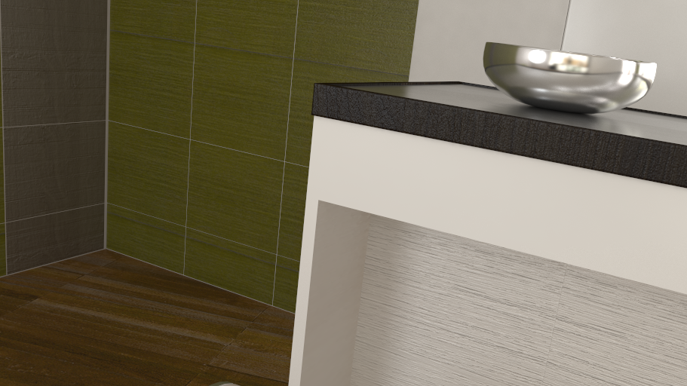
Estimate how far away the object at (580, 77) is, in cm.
125.0
